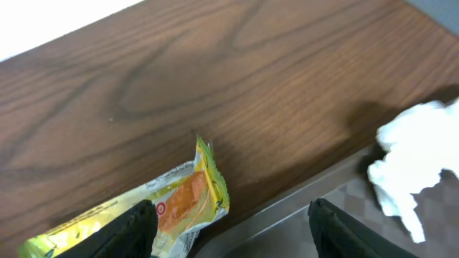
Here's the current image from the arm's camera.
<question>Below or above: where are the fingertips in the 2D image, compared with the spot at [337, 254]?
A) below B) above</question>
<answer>B</answer>
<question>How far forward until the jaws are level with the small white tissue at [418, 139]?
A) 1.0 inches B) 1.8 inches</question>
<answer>B</answer>
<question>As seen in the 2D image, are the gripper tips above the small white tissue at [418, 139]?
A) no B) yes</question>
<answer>A</answer>
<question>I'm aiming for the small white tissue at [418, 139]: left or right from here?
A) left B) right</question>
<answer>B</answer>
